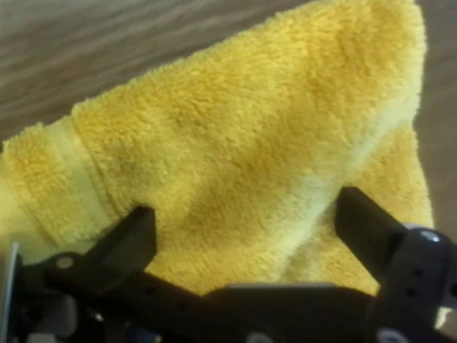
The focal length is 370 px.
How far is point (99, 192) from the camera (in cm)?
13.0
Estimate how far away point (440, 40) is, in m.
0.169
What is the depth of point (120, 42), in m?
0.134
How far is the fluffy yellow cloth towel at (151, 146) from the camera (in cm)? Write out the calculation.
Actual span ~ 15.5 cm
Opposite edges: (1, 152), (415, 137)
Span in the image = sqrt((415 - 1)**2 + (152 - 137)**2) = 414 px
Depth = focal length * actual span / span in the image = 370 * 15.5 / 414 = 13.9 cm
